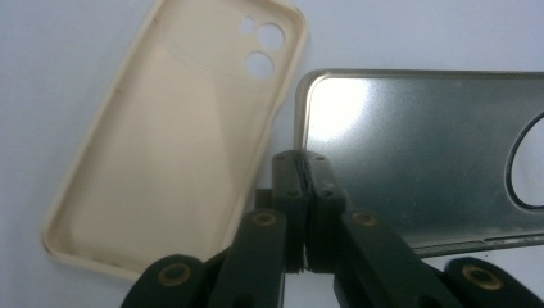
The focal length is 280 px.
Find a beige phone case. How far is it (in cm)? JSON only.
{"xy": [167, 161], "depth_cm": 14.7}
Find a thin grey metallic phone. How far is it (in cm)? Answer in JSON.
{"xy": [417, 161], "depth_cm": 14.4}
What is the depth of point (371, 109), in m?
0.129
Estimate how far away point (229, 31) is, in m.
0.165
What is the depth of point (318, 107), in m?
0.122
